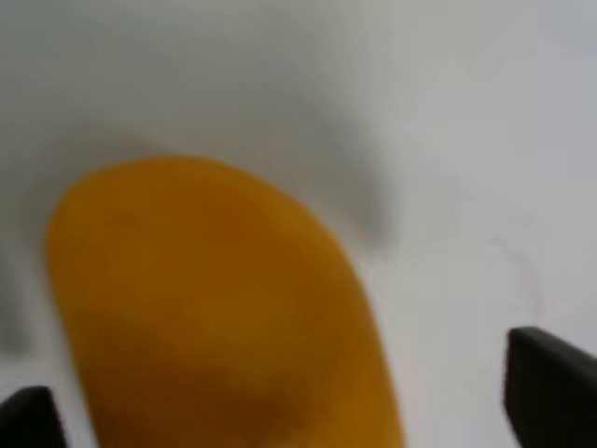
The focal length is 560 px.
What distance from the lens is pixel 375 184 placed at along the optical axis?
0.165 m

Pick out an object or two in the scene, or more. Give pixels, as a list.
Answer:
- mango [215, 309]
